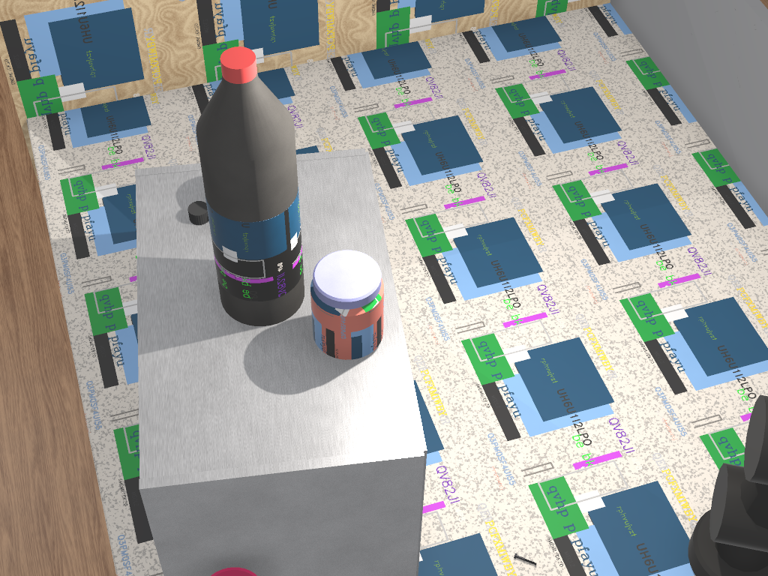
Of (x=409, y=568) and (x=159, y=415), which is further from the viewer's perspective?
(x=409, y=568)

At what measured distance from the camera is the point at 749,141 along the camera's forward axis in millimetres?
1679

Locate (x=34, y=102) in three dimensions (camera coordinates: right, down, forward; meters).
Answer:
(-0.525, -0.279, 1.779)

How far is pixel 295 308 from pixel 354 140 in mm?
607

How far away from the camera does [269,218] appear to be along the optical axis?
1097mm

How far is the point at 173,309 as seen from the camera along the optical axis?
1225mm

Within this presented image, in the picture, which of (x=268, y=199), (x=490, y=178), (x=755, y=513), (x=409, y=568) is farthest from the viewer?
(x=490, y=178)

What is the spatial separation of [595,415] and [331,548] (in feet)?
1.335

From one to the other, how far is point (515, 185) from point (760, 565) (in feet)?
2.173

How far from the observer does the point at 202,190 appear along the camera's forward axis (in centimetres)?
133.7

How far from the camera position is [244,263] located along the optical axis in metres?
1.139

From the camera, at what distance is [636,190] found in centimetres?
171.2

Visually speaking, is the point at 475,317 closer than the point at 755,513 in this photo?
No

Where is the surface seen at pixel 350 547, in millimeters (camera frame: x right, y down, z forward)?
(-35, 270, 1232)

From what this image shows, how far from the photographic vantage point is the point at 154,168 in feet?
4.457

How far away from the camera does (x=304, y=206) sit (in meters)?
1.323

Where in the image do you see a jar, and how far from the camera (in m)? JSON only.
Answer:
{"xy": [347, 304], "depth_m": 1.117}

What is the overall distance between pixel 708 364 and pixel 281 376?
61.7 centimetres
